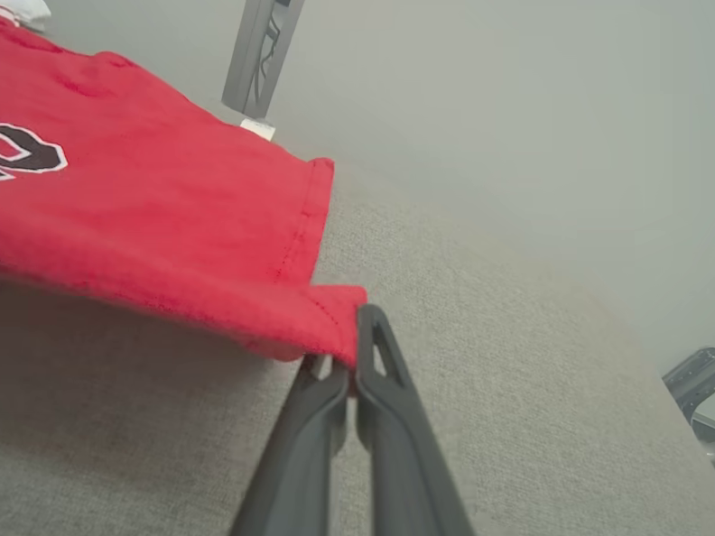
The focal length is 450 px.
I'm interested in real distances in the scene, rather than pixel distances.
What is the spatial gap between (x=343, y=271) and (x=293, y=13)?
1.663ft

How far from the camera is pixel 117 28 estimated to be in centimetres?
64.0

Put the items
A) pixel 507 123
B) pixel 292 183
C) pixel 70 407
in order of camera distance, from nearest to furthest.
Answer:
pixel 70 407 → pixel 292 183 → pixel 507 123

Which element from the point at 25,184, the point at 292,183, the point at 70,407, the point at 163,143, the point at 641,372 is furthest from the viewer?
the point at 641,372

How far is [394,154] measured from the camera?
28.02 inches

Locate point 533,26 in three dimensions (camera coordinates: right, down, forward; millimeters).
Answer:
(229, -314, 591)

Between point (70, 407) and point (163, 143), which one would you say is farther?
point (163, 143)

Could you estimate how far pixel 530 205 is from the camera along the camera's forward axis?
72.8cm

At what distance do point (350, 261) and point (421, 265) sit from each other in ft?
0.209

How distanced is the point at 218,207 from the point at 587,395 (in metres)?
0.258

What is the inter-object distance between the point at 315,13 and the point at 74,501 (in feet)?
2.111

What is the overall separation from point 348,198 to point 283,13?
0.418 meters

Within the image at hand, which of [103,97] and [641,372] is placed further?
[641,372]

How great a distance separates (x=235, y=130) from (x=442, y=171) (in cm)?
45.1

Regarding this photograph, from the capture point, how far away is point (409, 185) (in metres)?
0.737

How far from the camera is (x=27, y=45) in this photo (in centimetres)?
29.4

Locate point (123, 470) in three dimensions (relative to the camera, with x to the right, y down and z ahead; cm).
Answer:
(-7.6, 6.5, 13.9)

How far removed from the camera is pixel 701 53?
1.901 ft

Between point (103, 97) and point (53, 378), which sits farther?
point (103, 97)

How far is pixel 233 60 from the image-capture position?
65.7cm

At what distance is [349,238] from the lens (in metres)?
0.298

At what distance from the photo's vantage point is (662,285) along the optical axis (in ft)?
2.540

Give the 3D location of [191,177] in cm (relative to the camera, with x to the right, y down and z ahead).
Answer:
(-9.6, -5.2, 25.6)
